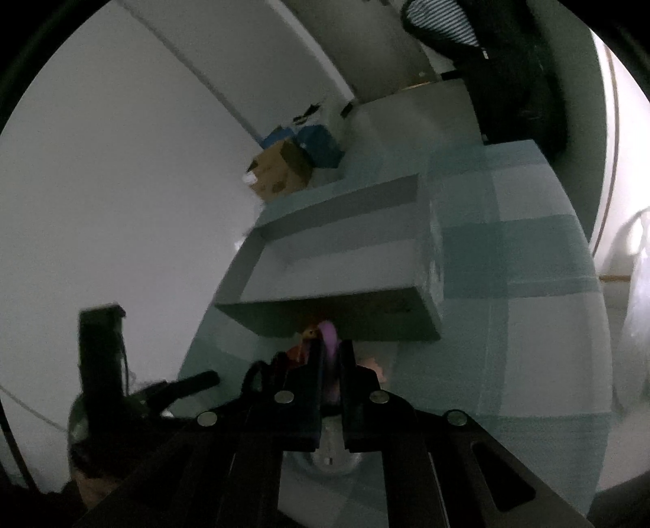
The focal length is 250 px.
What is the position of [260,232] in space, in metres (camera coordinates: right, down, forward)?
(-0.076, -0.053, 0.256)

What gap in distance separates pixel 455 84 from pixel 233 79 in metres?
1.653

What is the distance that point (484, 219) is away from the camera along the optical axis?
175 mm

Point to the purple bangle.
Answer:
(329,335)

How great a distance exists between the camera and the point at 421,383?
13.7 centimetres

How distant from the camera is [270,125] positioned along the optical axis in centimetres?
129.6

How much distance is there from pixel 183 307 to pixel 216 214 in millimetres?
450

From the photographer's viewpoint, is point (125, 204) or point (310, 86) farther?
point (310, 86)

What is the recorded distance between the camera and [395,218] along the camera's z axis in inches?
7.57

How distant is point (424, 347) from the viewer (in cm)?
14.9

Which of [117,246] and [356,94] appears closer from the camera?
[117,246]

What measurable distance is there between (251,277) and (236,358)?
88 mm

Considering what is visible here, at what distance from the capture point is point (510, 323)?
12.3 centimetres

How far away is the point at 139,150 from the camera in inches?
28.22

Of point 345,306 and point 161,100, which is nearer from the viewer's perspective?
point 345,306

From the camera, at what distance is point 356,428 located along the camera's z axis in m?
0.062

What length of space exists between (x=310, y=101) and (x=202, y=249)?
4.732ft

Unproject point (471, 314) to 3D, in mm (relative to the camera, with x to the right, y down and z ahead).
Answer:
(90, 20, 143)
